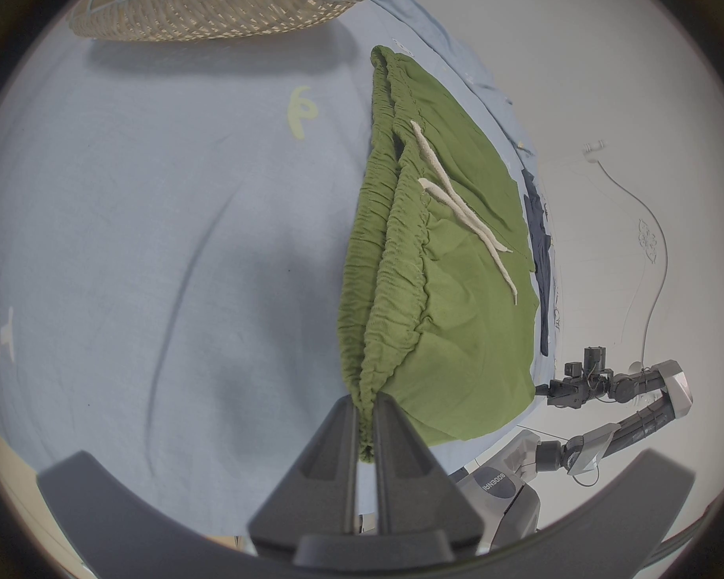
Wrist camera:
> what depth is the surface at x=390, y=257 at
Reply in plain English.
About 10.0 cm from the camera.
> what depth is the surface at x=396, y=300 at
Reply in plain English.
About 9.2 cm from the camera.
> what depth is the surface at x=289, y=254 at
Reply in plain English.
About 10.1 cm from the camera.
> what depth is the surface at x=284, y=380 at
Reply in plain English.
About 9.1 cm from the camera.
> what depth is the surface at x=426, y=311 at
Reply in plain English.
About 10.0 cm from the camera.
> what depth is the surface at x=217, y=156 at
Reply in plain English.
About 8.0 cm from the camera.
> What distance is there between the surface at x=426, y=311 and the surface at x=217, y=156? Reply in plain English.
13.5 cm
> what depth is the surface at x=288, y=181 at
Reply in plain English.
Close to 10.3 cm.
